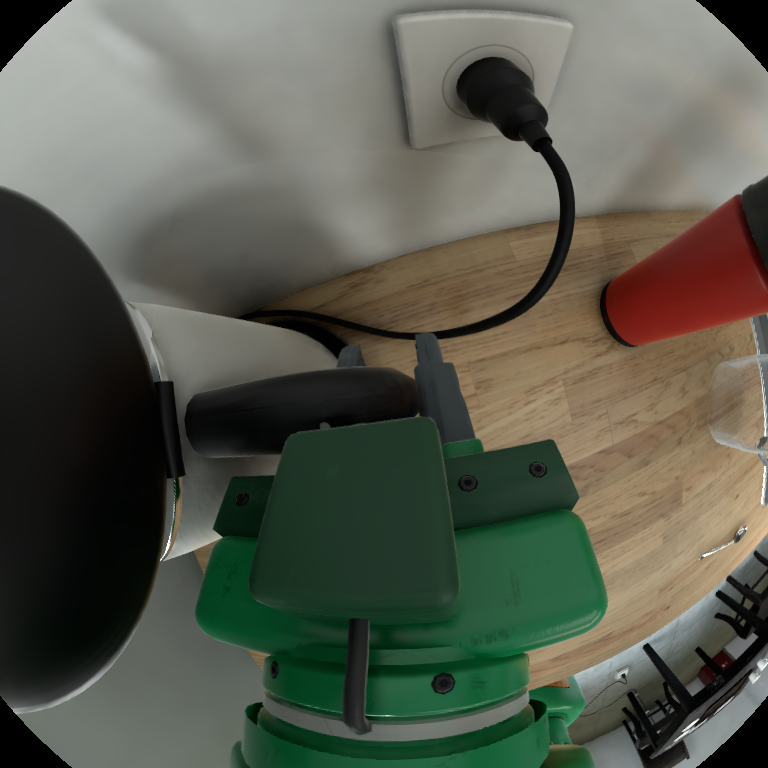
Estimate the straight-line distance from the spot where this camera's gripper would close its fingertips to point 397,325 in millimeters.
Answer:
129

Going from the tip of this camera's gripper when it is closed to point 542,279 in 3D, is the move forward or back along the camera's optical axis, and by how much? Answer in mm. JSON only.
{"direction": "back", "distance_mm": 46}

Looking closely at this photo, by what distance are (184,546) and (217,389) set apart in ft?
0.220

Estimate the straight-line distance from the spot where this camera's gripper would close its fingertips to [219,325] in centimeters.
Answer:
9.1

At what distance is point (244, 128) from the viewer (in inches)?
3.61

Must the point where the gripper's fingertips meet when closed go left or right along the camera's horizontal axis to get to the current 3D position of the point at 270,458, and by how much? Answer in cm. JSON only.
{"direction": "left", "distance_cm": 5.7}

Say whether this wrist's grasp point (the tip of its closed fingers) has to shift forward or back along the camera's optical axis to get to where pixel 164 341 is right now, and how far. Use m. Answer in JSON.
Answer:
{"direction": "back", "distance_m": 0.073}

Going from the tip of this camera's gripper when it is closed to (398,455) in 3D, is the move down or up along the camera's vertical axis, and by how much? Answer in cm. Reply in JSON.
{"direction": "down", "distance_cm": 2.4}

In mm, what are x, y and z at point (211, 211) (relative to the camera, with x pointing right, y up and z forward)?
(-104, 104, 138)

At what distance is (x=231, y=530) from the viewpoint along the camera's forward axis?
0.215 feet

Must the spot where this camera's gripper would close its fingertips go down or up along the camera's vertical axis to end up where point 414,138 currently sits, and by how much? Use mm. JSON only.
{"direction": "up", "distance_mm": 119}

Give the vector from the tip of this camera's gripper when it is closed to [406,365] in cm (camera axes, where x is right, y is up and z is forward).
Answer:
(1.7, 0.5, 11.9)

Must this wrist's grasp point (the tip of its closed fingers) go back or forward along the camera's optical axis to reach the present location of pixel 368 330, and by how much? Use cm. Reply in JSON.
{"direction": "forward", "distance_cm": 10.6}

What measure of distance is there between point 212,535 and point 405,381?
0.105 meters

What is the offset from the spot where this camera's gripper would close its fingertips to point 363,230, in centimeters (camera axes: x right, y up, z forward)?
(-2.1, 11.2, 6.1)

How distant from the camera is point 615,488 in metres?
0.239

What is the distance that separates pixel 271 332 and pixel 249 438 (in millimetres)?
118

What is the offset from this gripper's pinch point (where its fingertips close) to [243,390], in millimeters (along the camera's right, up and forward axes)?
(-45, -14, -78)

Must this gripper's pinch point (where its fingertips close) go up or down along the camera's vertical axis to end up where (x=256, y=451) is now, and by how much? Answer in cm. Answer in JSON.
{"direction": "down", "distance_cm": 3.2}

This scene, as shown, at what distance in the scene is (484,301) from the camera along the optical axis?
26.7cm
